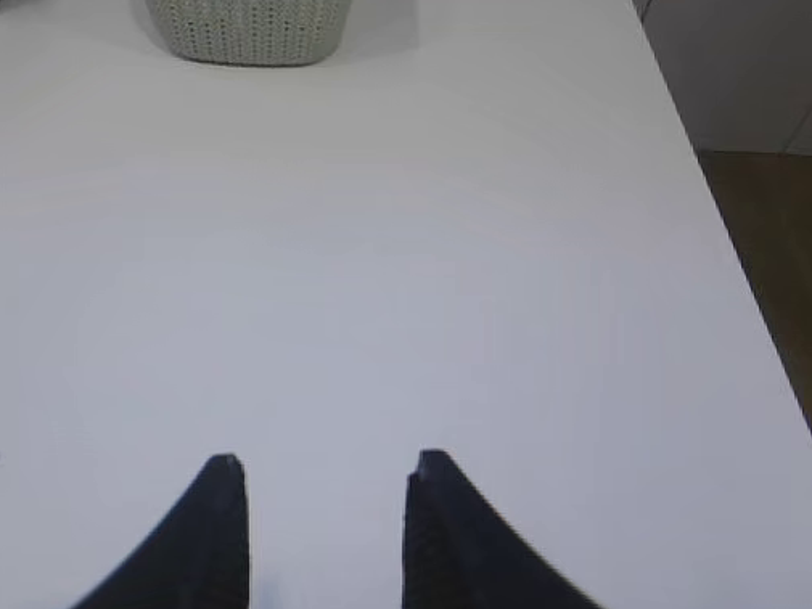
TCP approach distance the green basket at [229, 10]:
43.8 cm
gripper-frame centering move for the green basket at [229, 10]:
5.1 cm to the left, 3.9 cm up
